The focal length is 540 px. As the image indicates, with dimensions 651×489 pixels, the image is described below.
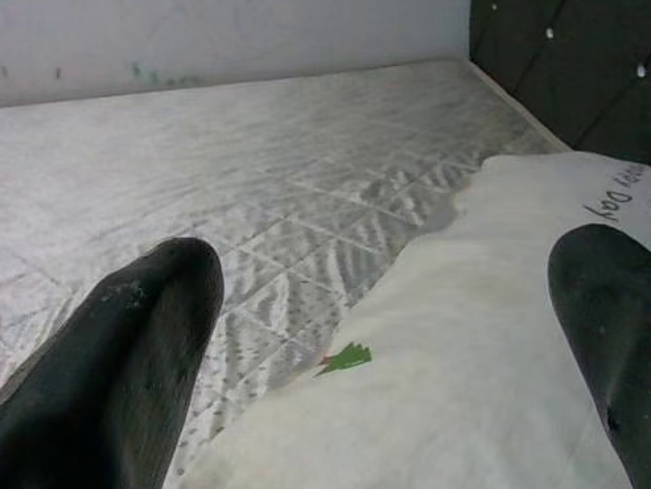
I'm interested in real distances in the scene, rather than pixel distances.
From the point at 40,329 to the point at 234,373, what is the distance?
26.6cm

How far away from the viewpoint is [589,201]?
48.0cm

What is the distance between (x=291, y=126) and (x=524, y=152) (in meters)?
0.463

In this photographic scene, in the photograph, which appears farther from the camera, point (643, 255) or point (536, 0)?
point (536, 0)

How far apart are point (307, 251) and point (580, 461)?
499 millimetres

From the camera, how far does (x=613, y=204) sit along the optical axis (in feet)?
1.556

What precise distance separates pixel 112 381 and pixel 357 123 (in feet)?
3.468

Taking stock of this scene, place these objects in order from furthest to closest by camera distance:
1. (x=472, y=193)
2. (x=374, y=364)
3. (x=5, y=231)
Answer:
(x=5, y=231)
(x=472, y=193)
(x=374, y=364)

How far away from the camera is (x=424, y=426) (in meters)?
0.326

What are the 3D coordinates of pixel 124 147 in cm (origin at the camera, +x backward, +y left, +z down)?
(-109.4, 39.8, -19.3)

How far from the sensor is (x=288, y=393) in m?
0.395

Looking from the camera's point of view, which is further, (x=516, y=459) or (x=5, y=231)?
(x=5, y=231)

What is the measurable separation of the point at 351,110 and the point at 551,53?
0.407 metres

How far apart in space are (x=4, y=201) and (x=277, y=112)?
1.769 ft

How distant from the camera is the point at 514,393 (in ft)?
1.067

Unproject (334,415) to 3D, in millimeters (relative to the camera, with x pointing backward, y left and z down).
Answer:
(-357, -6, 112)

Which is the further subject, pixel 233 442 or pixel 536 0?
pixel 536 0

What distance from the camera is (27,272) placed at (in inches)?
30.43

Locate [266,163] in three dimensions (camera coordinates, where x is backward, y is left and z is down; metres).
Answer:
(-0.977, 0.106, -0.146)

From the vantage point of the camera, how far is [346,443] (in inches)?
13.30

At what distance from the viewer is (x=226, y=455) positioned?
1.250 feet

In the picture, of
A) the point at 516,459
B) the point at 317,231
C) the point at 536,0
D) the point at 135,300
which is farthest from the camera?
the point at 536,0

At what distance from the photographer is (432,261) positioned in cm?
46.9
